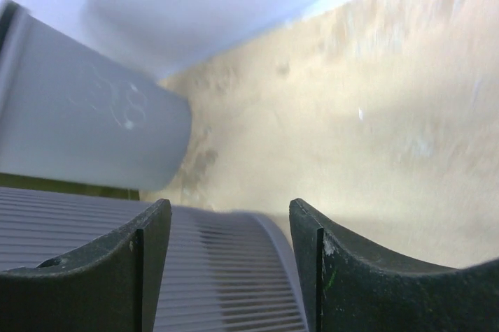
Q1. Compute the lateral displacement of the grey ribbed bin located at <1, 227> from the center of the fingertips. Don't use digits.
A1. one hundred thirty-seven millimetres left

